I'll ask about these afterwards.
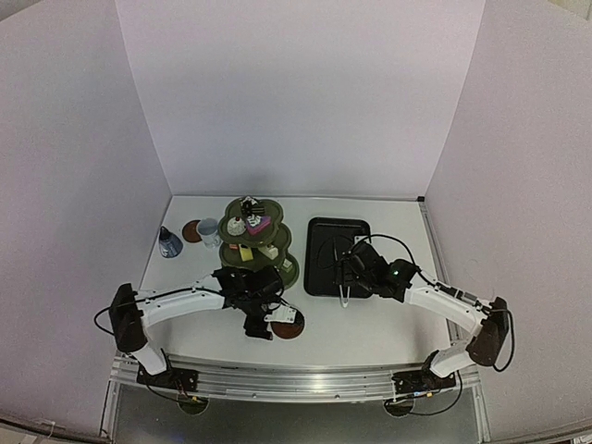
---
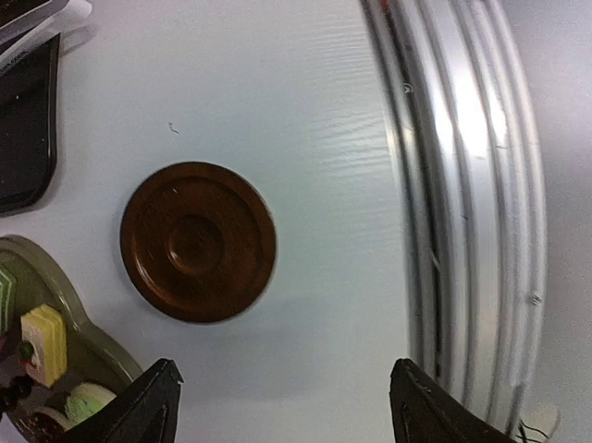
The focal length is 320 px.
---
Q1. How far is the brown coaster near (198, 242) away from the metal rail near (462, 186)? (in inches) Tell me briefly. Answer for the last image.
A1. About 6.9 inches apart.

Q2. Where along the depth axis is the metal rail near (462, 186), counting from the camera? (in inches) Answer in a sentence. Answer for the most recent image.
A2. The metal rail near (462, 186) sits about 7.1 inches away.

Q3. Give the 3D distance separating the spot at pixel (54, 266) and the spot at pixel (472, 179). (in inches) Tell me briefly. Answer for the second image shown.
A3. approx 12.4 inches

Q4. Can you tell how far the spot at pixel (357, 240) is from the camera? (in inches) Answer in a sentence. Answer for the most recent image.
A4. I'd estimate 7.8 inches.

